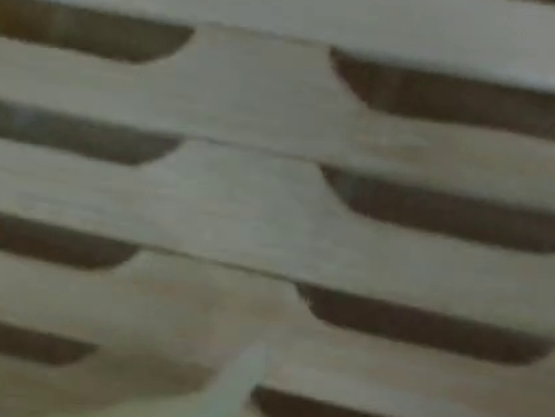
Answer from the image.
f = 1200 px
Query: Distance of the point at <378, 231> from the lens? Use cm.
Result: 15.0 cm.
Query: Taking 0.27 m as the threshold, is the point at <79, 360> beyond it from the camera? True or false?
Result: False.
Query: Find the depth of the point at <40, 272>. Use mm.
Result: 152 mm.
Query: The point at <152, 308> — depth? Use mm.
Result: 151 mm.
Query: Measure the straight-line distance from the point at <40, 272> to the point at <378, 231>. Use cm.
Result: 4.3 cm.
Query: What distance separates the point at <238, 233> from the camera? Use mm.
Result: 151 mm.
